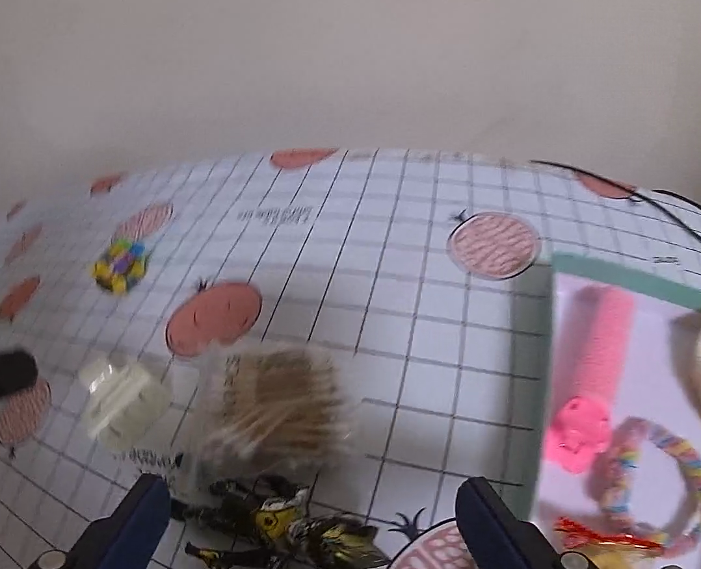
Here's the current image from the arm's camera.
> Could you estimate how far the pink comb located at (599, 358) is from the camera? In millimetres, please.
About 171 mm.
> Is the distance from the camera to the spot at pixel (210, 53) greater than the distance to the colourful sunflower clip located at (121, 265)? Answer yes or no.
Yes.
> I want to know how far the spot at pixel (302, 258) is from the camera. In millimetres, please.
About 277 mm.
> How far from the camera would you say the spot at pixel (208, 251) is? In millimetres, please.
About 302 mm.
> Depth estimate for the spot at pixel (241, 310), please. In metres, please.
About 0.251 m.
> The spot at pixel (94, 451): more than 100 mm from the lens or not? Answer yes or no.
Yes.
